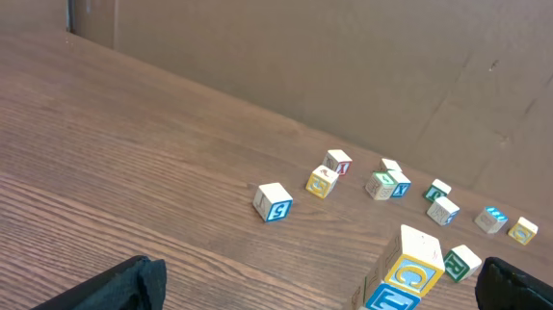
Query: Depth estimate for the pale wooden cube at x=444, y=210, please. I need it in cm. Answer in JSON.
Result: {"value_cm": 47.1}
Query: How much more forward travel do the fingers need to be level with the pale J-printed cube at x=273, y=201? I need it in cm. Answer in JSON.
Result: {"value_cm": 21.5}
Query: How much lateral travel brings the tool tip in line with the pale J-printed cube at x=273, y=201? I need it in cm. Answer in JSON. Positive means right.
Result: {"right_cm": -3.9}
